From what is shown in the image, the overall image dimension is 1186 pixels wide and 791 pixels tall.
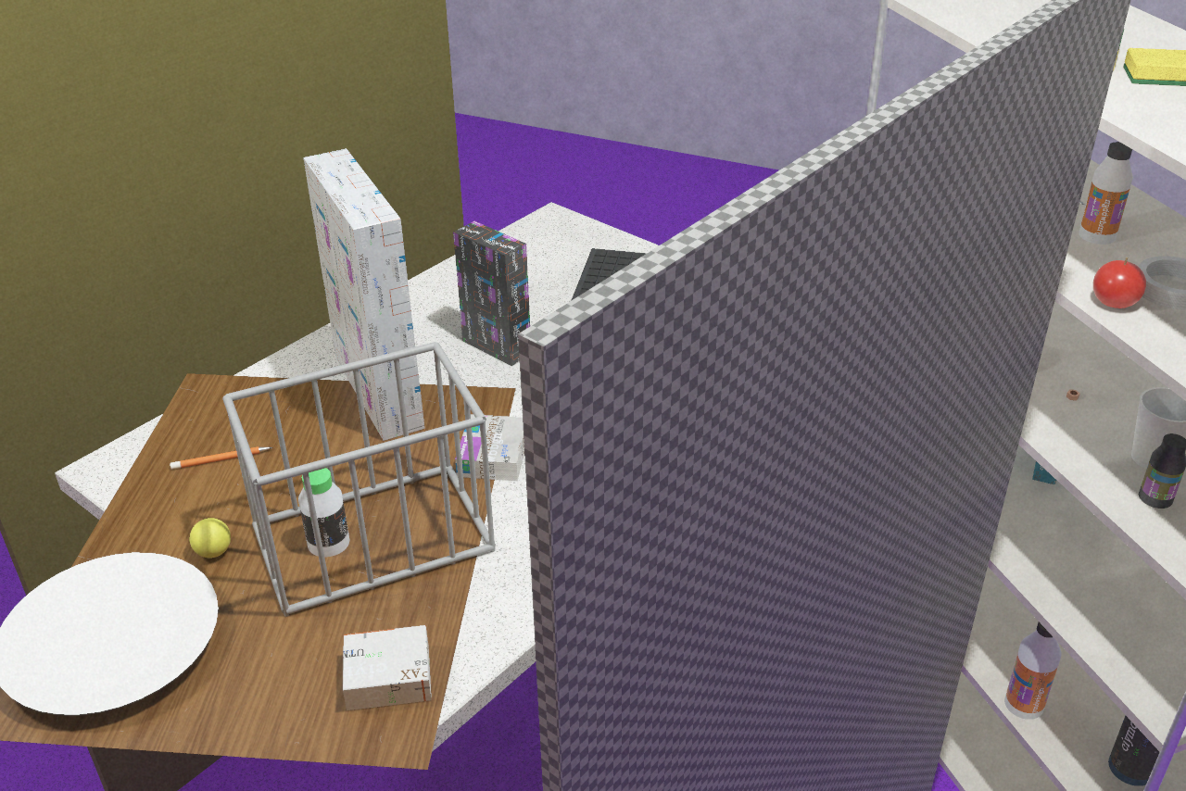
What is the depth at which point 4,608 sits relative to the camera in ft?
8.364

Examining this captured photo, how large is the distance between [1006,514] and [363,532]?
117.8cm

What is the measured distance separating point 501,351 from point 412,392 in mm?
181

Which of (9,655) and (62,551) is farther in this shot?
(62,551)

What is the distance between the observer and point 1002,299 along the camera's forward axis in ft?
4.373

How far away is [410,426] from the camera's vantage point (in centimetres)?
151.1

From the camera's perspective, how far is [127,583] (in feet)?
4.271

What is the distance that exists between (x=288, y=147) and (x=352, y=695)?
957mm

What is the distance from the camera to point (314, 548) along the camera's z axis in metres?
1.340

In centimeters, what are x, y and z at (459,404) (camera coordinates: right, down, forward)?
(-16.9, 1.1, 156.3)

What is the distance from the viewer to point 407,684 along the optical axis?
1.166 meters

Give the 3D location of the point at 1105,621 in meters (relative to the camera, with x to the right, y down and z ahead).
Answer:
(0.755, 0.333, 1.817)

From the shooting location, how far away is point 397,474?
123.3 centimetres

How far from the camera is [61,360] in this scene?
5.486ft

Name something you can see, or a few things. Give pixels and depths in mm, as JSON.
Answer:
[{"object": "bottle", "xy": [325, 513], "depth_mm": 1308}, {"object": "box", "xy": [492, 290], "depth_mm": 1578}]

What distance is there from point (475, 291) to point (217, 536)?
473mm

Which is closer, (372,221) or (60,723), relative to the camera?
(60,723)

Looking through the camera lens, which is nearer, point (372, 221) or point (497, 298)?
point (372, 221)
